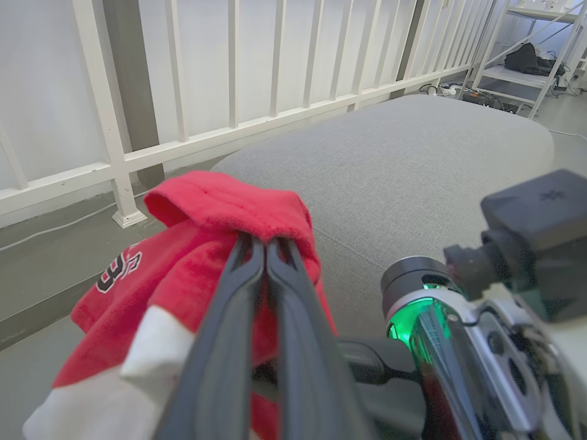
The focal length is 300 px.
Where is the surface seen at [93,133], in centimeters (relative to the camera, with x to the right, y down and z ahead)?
(-61.2, -26.7, 82.8)

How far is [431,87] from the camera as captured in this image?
2620 millimetres

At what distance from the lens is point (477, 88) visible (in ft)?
10.72

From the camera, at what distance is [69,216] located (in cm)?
78.1

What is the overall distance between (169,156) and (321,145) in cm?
43.7

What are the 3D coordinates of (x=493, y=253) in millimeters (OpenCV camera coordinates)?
(63, 10, 102)

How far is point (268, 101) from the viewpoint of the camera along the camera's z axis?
1133 mm

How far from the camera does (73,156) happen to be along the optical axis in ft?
2.65

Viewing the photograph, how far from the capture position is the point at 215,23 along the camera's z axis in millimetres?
966

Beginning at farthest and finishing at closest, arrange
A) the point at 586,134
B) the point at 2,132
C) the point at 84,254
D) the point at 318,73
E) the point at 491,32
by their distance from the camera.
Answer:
1. the point at 491,32
2. the point at 586,134
3. the point at 318,73
4. the point at 84,254
5. the point at 2,132

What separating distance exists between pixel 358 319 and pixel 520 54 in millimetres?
4039

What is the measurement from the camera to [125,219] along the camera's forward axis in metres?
0.78

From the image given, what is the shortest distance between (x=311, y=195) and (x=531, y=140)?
734 millimetres

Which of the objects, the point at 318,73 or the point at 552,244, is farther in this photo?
the point at 318,73

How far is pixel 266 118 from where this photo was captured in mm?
1083

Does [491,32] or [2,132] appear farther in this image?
[491,32]

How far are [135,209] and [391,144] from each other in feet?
2.23

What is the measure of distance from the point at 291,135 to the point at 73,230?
63.8cm

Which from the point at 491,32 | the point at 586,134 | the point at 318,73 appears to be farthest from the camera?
the point at 491,32

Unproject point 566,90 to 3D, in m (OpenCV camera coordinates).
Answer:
(2.581, -1.226, 2.971)

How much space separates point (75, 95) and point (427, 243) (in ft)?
3.10

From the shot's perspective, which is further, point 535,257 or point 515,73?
point 515,73

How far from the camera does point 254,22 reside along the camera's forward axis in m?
0.92
